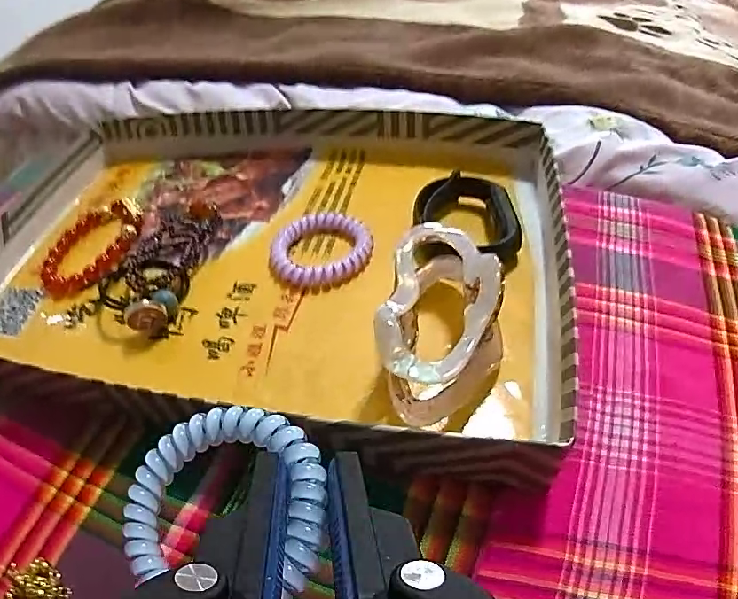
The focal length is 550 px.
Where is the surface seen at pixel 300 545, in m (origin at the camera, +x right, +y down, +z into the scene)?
(-0.014, 0.053, 0.109)

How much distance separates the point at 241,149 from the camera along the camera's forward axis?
37.4cm

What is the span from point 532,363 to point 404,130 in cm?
18.4

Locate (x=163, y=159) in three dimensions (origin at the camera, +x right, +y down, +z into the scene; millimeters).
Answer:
(-152, -108, 381)

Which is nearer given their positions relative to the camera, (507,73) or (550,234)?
(550,234)

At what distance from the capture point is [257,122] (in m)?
0.360

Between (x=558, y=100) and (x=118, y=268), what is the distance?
471mm

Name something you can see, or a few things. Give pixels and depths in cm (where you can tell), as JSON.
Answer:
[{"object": "brown blanket", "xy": [483, 14], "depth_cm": 77.1}, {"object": "pale blue coil tie", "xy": [164, 493]}, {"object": "black band", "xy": [474, 213]}, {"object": "red bead bracelet", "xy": [84, 262]}, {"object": "gold trinket", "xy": [40, 586], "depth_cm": 15.5}, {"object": "purple coil tie", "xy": [321, 249]}]

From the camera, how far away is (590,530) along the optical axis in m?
0.175

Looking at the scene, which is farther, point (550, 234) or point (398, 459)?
point (550, 234)

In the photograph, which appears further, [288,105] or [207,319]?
[288,105]

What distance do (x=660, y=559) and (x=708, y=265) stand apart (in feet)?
0.605

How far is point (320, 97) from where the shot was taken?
1.819ft

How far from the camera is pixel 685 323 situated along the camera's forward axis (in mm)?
245

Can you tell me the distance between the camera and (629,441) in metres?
0.201

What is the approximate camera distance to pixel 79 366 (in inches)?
9.30

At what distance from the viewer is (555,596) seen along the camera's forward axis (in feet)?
0.520

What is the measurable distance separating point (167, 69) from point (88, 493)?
0.586m
